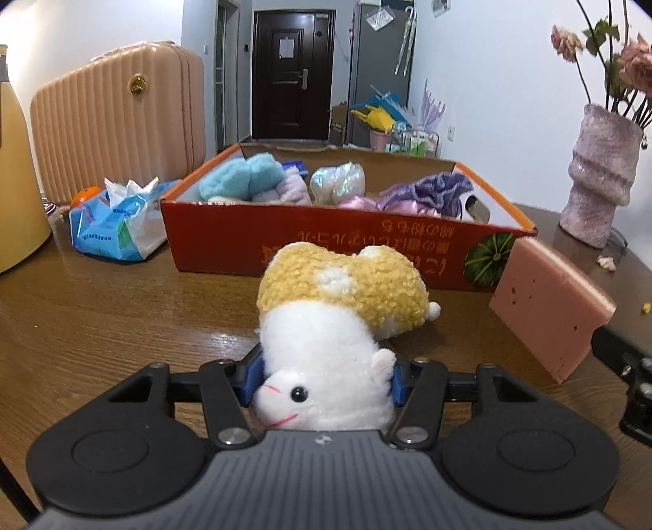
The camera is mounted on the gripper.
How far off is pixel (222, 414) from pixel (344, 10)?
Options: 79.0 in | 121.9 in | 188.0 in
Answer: 188.0 in
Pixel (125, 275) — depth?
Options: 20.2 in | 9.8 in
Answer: 9.8 in
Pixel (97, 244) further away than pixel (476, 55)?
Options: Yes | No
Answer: No
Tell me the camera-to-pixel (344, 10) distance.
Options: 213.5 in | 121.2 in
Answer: 121.2 in
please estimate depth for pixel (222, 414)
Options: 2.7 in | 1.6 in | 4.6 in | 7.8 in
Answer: 2.7 in
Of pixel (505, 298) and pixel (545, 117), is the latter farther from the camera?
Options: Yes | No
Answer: Yes
